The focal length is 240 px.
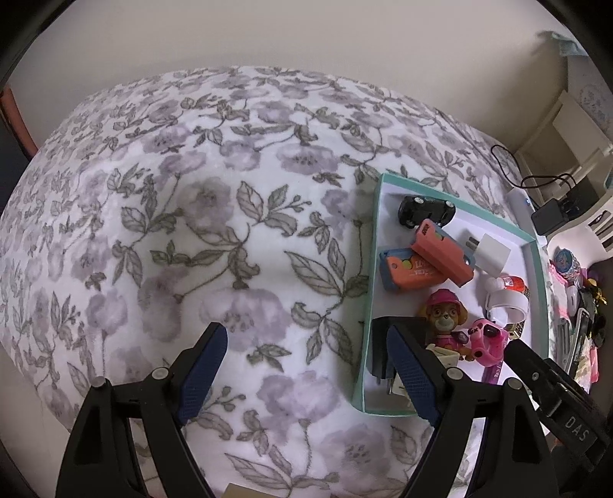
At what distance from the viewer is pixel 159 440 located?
4.1 centimetres

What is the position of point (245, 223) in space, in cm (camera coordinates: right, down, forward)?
(-5.9, -3.9, 22.4)

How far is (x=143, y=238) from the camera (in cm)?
20.7

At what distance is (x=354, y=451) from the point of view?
0.154 metres

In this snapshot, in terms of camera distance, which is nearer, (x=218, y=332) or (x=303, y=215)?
(x=218, y=332)

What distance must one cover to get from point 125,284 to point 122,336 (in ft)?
0.173

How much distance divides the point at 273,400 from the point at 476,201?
36.9 centimetres

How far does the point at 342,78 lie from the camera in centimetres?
36.8

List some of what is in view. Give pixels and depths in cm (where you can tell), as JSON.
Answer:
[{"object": "floral bedspread", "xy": [192, 230], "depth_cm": 21.5}, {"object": "black block", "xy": [381, 345]}, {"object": "teal-rimmed white tray", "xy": [377, 245]}]

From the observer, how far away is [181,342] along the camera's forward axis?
176 millimetres

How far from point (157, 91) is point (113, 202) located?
31.4 cm

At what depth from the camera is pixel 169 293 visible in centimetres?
19.0

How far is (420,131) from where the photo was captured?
1.064 feet

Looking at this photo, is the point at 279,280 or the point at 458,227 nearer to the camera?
the point at 279,280

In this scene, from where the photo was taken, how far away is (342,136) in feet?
0.906

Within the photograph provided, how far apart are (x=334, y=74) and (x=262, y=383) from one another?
538 millimetres

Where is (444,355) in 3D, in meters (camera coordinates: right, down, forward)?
(0.113, 0.074, 0.156)

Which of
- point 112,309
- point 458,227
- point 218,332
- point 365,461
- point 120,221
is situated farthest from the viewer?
point 458,227
